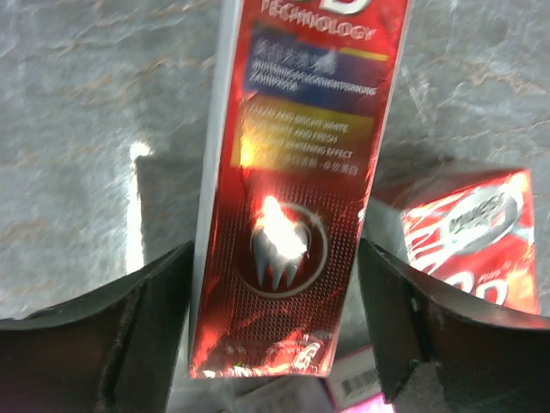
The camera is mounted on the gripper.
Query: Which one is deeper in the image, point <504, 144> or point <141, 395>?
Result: In this photo, of point <141, 395> and point <504, 144>, the more distant one is point <504, 144>.
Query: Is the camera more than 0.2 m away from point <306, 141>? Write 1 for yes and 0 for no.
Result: 0
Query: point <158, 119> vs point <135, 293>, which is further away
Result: Of point <158, 119> and point <135, 293>, the more distant from the viewpoint is point <158, 119>.
